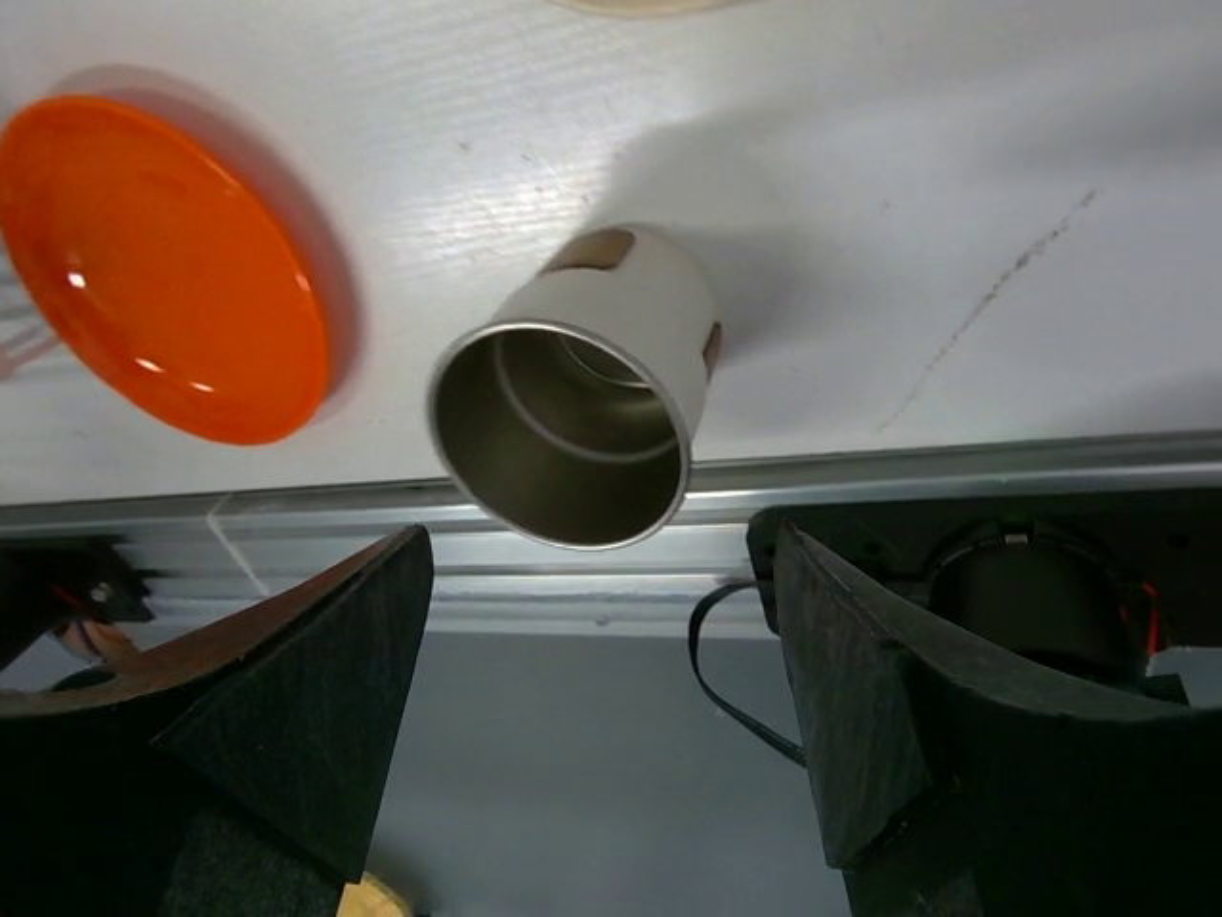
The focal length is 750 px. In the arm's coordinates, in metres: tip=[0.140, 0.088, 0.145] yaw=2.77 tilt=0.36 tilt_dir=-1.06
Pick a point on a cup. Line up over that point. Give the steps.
Cup: at (566, 405)
Spot straight below the gripper: (674, 386)
Gap right in the image ~ -0.049 m
Gap up in the image ~ -0.044 m
Image right, in the arm's axes = (cos(yaw), sin(yaw)) = (cos(2.77), sin(2.77)) = (-0.932, 0.363)
Image up, in the arm's axes = (-sin(yaw), cos(yaw)) = (-0.363, -0.932)
Move = gap right * image right + gap up * image up = -0.049 * (-0.932, 0.363) + (-0.044) * (-0.363, -0.932) = (0.062, 0.023) m
New position = tip + move = (0.140, 0.088) + (0.062, 0.023) = (0.202, 0.111) m
Length of the move = sqrt(0.062**2 + 0.023**2) = 0.066 m
Lined up already (within 0.02 m)? 0.066 >= 0.02, so no
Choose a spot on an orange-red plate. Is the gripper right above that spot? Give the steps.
Orange-red plate: at (155, 262)
Spot straight below the gripper: (674, 386)
Gap right in the image ~ -0.237 m
Gap up in the image ~ -0.017 m (measured parallel to the ground, though from here the point appears above the landing spot)
Image right, in the arm's axes = (cos(yaw), sin(yaw)) = (cos(2.77), sin(2.77)) = (-0.932, 0.363)
Image up, in the arm's axes = (-sin(yaw), cos(yaw)) = (-0.363, -0.932)
Move = gap right * image right + gap up * image up = -0.237 * (-0.932, 0.363) + (-0.017) * (-0.363, -0.932) = (0.227, -0.070) m
New position = tip + move = (0.140, 0.088) + (0.227, -0.070) = (0.367, 0.018) m
Length of the move = sqrt(0.227**2 + (-0.070)**2) = 0.238 m
Lined up (within 0.02 m)? 0.238 >= 0.02, so no
